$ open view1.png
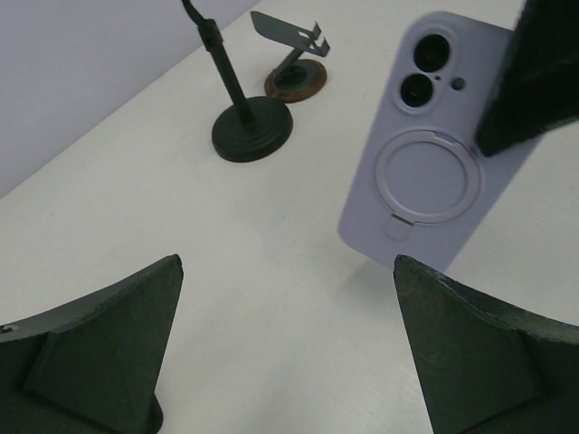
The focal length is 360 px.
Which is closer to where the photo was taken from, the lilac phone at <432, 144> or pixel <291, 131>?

lilac phone at <432, 144>

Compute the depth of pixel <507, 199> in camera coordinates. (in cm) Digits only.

33.7

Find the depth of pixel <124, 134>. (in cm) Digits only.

55.2

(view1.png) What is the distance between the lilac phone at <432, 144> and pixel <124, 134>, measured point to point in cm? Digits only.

50.7

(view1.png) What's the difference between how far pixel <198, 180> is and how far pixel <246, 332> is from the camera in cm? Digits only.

12.6

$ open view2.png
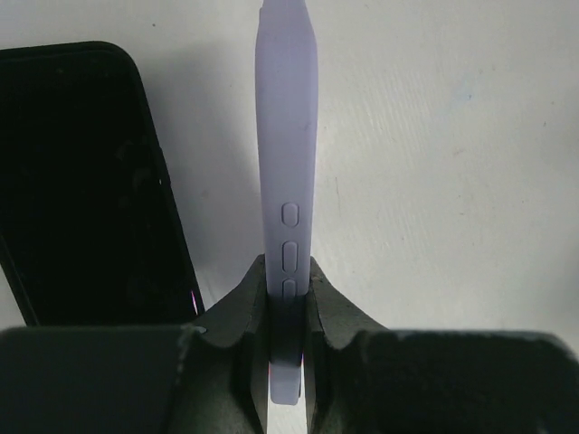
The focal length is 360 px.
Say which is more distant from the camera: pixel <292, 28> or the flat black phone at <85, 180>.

flat black phone at <85, 180>

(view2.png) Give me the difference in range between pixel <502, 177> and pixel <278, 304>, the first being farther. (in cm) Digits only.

16.0

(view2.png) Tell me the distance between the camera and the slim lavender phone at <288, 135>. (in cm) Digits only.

7.2

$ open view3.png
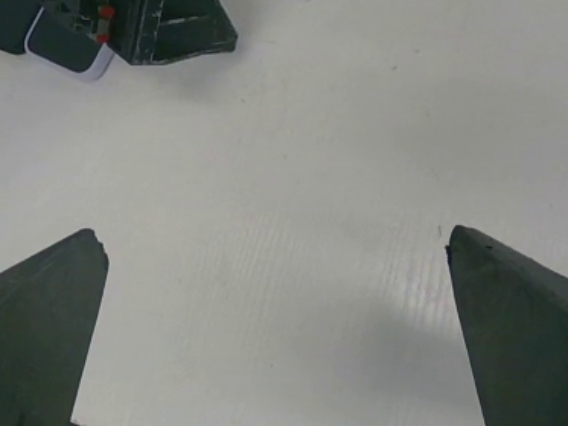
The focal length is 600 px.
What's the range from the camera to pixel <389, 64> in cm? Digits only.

35.7

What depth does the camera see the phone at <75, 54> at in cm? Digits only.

42.6

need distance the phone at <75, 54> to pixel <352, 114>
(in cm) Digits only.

21.3

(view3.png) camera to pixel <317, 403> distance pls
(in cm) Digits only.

33.8

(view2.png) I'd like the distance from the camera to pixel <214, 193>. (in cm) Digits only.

18.6

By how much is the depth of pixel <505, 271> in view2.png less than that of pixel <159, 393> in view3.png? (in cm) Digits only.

9.1

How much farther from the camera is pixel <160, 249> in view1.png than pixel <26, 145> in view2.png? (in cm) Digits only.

26.5

